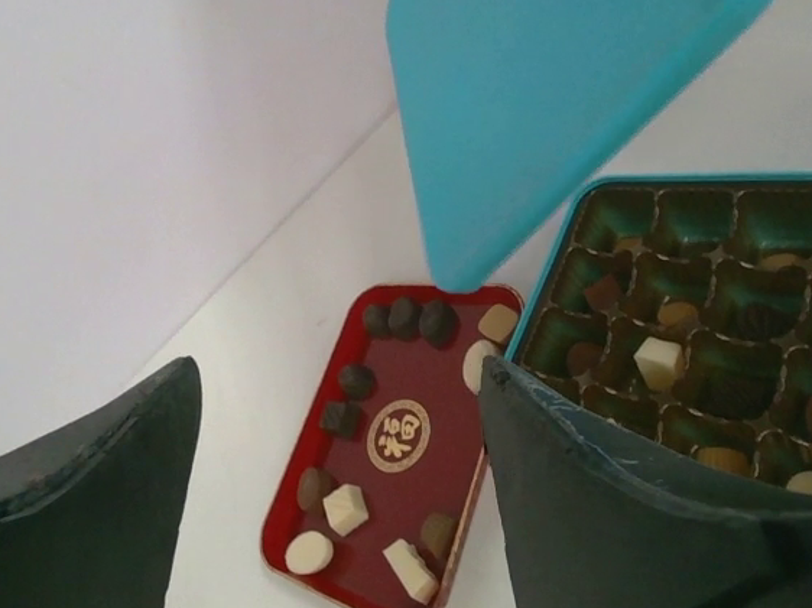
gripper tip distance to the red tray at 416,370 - 340 mm
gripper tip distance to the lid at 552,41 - 135 mm
